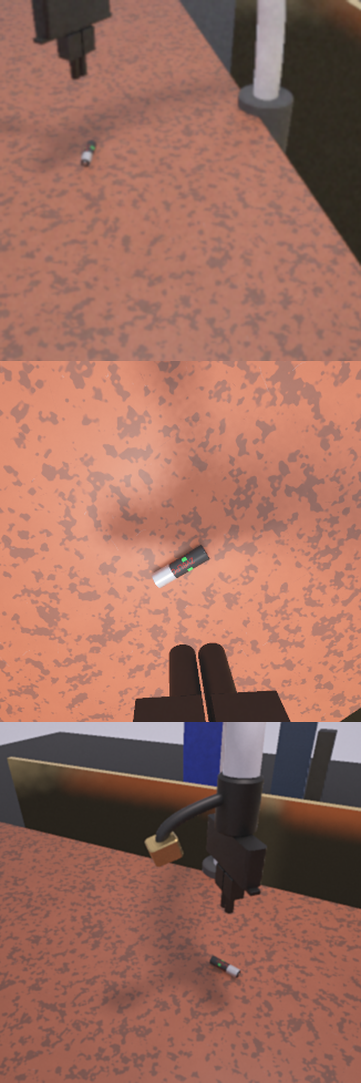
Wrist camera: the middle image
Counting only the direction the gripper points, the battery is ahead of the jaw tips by 0.105 meters.
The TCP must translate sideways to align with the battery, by 0.002 meters to the left.
